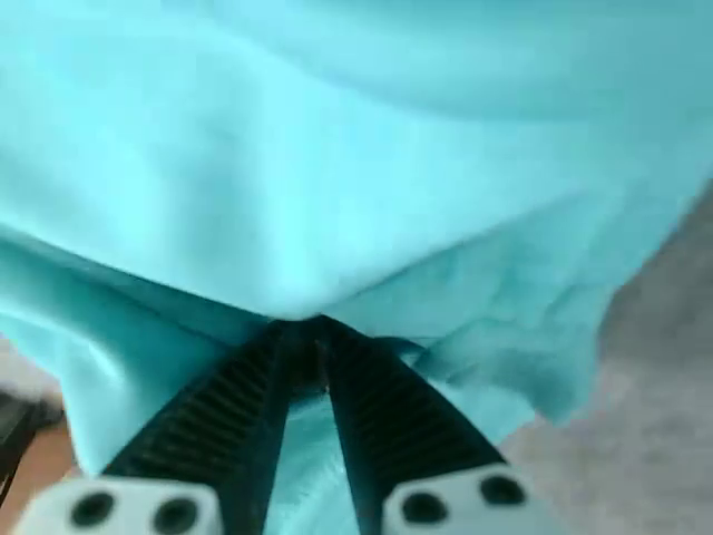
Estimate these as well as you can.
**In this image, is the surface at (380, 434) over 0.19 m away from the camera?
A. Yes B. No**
B

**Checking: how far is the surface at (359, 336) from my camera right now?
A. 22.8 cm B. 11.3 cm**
B

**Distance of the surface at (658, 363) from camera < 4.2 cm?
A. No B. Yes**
A

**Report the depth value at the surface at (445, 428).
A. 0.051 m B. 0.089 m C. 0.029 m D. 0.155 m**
B

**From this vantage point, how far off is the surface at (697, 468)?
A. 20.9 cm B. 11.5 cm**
B

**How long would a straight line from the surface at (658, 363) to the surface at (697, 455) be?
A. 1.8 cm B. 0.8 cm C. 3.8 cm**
C

